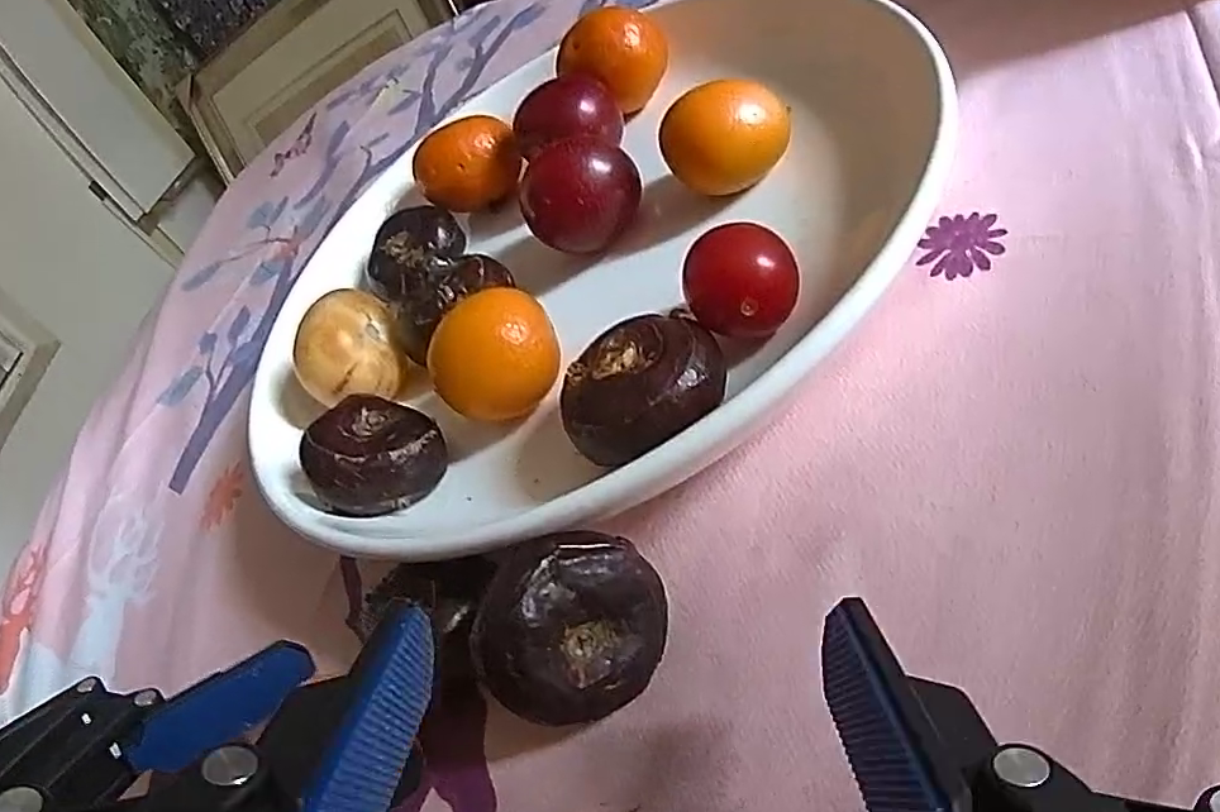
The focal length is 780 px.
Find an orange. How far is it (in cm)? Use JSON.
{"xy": [495, 356], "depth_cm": 20.2}
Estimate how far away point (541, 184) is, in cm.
23.8
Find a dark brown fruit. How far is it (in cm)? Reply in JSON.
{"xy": [657, 372], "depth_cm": 17.2}
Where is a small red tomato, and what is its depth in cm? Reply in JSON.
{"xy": [740, 281], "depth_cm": 17.7}
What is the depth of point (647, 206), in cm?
25.8
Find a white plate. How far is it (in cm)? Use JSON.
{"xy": [867, 87], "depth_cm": 22.2}
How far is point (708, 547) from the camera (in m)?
0.177
